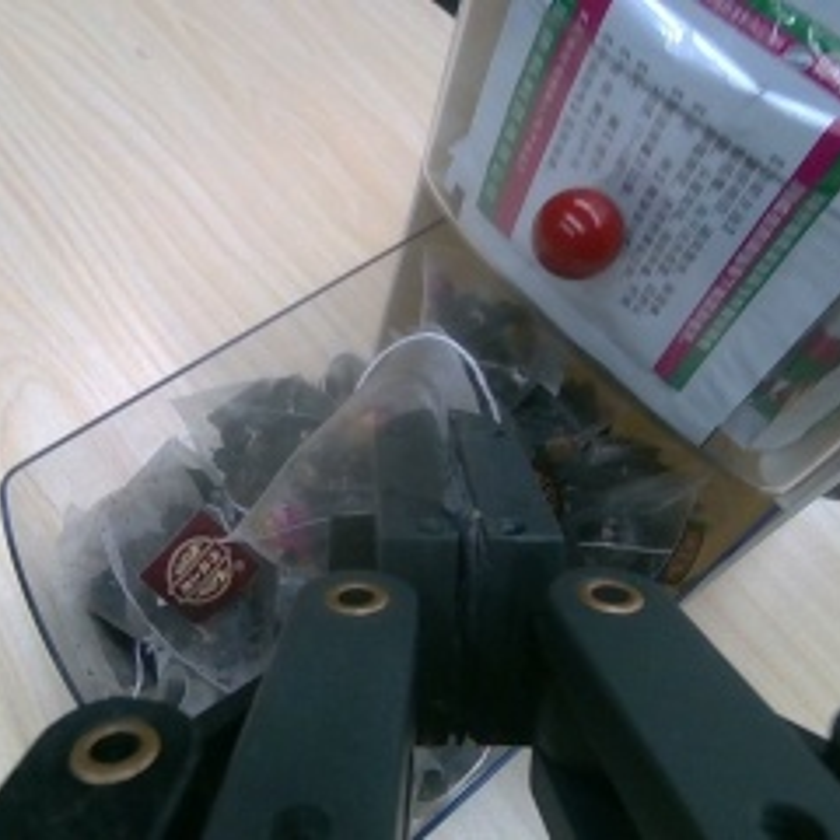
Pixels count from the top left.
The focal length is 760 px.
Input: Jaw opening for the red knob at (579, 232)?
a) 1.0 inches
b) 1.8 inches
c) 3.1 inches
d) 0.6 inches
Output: d
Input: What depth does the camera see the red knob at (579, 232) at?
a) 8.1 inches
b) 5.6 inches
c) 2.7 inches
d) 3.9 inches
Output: b
